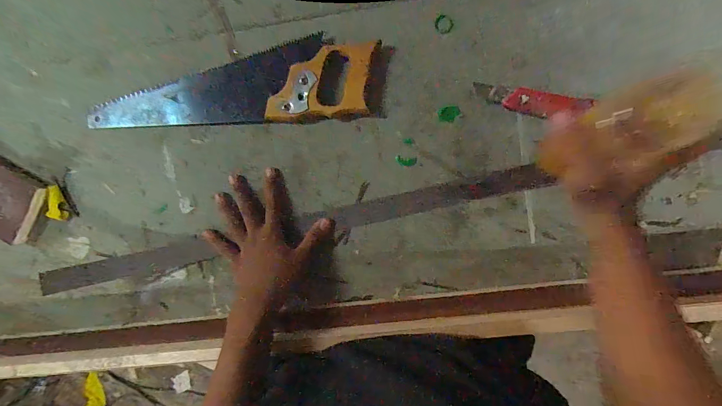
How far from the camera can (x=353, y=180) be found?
43.7 centimetres

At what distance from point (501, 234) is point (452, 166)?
10.5cm

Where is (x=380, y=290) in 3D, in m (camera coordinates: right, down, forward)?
(0.025, 0.112, 0.423)

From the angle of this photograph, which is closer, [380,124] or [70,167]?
[380,124]

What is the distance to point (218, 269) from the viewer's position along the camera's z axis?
454 millimetres

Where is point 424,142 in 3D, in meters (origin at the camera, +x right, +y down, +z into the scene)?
(0.080, -0.078, 0.425)

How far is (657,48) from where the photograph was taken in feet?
1.297

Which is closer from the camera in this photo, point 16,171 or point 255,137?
point 255,137

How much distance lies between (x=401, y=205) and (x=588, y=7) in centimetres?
32.5

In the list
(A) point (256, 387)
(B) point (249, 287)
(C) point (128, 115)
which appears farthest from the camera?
(C) point (128, 115)

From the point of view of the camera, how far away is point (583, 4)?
1.308 ft

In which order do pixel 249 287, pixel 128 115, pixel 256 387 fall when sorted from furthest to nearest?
pixel 128 115
pixel 249 287
pixel 256 387

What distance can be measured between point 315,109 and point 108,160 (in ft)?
1.062

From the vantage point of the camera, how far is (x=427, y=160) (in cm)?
42.6

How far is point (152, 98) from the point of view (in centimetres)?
46.6

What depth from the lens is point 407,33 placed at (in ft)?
1.390

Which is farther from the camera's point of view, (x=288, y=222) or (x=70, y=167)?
(x=70, y=167)

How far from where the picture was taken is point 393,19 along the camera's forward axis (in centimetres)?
42.4

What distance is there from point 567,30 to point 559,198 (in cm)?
20.5

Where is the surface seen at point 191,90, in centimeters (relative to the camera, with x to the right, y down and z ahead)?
(-23.3, -15.5, 45.9)

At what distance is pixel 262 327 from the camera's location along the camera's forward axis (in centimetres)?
37.5

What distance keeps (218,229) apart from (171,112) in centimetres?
17.7

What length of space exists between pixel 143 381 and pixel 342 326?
252 mm
